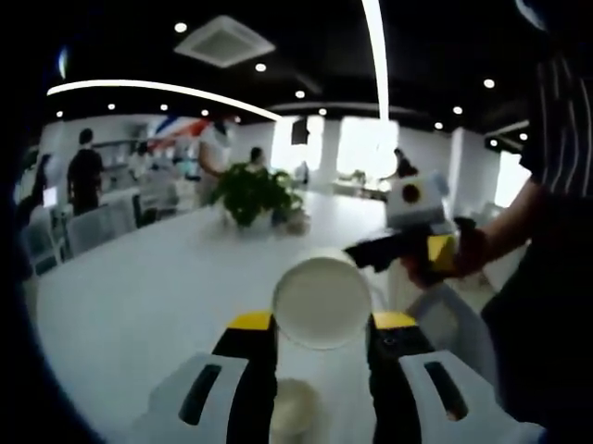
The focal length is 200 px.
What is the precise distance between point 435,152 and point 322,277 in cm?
562.2

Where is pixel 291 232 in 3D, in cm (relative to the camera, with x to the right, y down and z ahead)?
(-11.7, 2.1, 89.9)

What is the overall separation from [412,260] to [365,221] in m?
0.974

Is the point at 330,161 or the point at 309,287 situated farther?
the point at 330,161

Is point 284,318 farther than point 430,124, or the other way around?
point 430,124

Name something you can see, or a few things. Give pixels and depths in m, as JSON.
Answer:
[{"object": "potted green plant", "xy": [250, 194], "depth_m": 0.743}, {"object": "white paper cup", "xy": [321, 302], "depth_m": 0.103}]

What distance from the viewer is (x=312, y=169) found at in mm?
5428

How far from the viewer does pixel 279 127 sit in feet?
17.650

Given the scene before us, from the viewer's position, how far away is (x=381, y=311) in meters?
0.444

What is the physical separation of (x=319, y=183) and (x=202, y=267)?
5101 mm

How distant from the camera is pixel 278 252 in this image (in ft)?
2.343

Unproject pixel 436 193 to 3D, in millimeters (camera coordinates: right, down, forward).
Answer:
(153, -44, 217)

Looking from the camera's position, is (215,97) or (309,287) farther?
(215,97)

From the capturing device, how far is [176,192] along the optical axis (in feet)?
6.446

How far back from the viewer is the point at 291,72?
2.925m

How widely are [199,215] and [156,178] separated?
5.224 ft

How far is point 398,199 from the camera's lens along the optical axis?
0.246 meters

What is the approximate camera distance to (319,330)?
98mm
